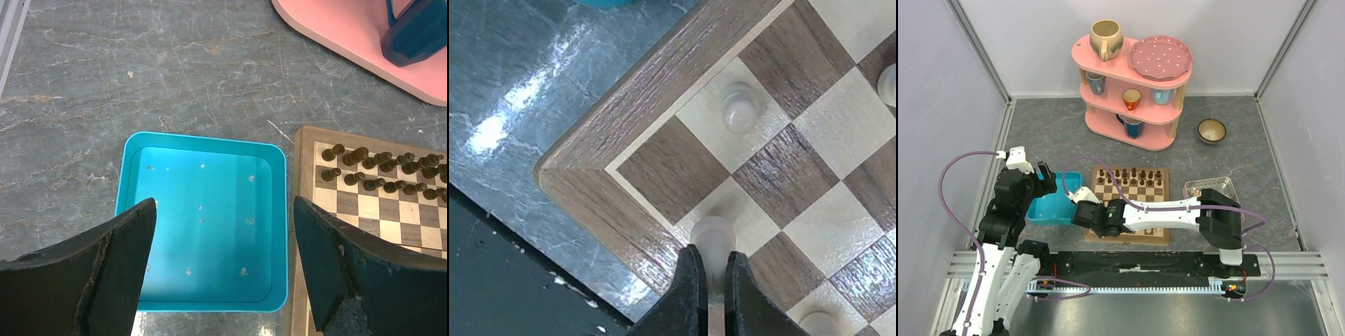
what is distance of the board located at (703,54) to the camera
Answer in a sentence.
From the lens, the board located at (703,54) is about 15.9 cm away.
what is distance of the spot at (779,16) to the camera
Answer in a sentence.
From the lens, the spot at (779,16) is about 15.5 cm away.
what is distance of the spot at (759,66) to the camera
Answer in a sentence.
From the lens, the spot at (759,66) is about 16.0 cm away.
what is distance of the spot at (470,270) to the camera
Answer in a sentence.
From the lens, the spot at (470,270) is about 21.0 cm away.
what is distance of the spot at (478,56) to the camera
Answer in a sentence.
From the lens, the spot at (478,56) is about 18.9 cm away.
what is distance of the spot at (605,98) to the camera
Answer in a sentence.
From the lens, the spot at (605,98) is about 16.7 cm away.
